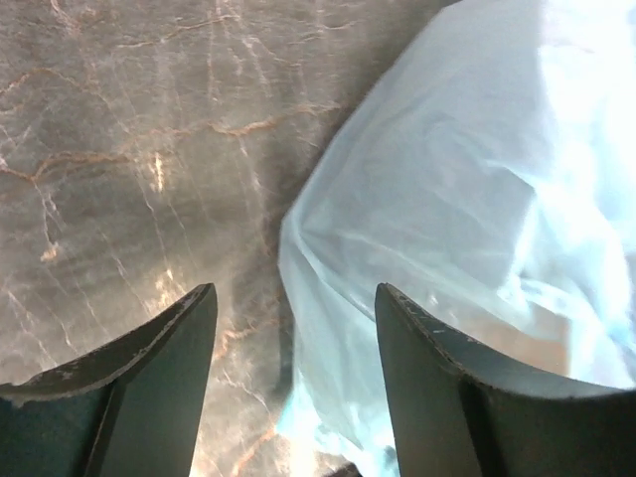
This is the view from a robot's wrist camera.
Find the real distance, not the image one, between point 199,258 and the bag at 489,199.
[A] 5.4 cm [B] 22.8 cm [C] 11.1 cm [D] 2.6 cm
[C] 11.1 cm
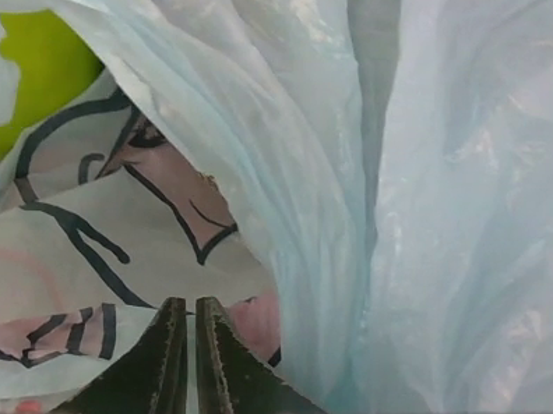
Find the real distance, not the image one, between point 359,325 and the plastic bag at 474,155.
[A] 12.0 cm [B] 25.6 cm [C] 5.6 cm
[C] 5.6 cm
